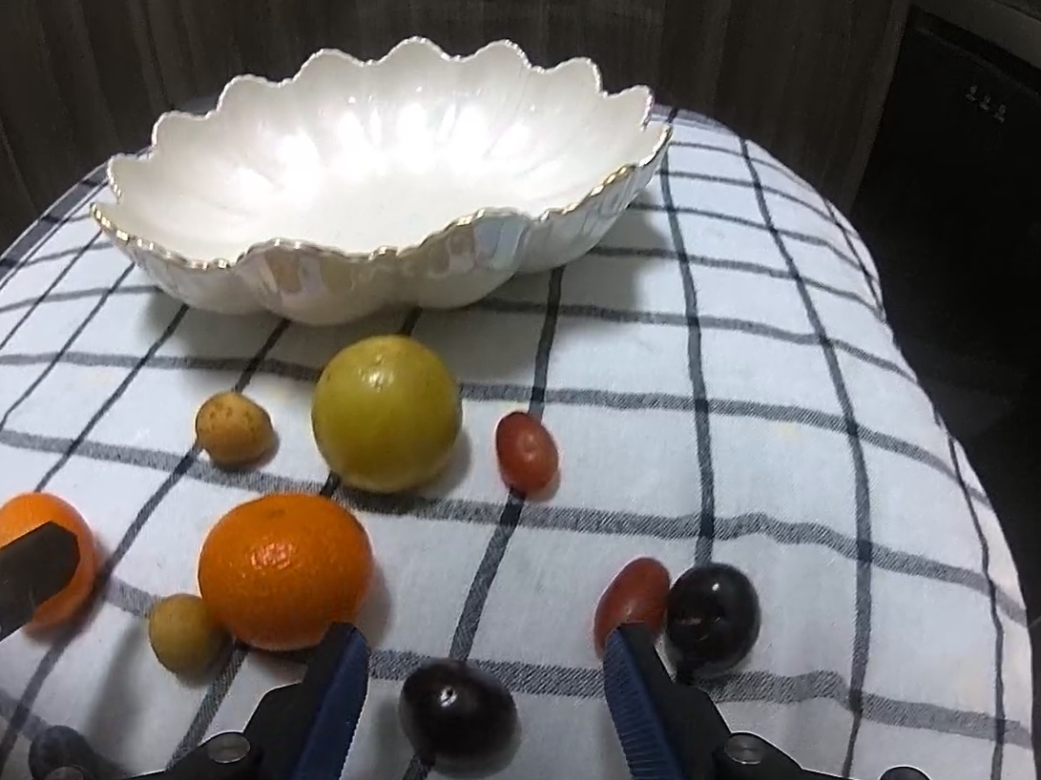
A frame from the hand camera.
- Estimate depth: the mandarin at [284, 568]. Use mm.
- 132 mm.
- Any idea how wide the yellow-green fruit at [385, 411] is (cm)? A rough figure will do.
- 5 cm.
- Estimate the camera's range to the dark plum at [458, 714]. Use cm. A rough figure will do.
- 12 cm.
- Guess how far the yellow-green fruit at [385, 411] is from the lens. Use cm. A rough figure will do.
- 16 cm.
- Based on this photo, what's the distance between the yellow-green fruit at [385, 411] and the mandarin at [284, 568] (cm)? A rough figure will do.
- 5 cm.
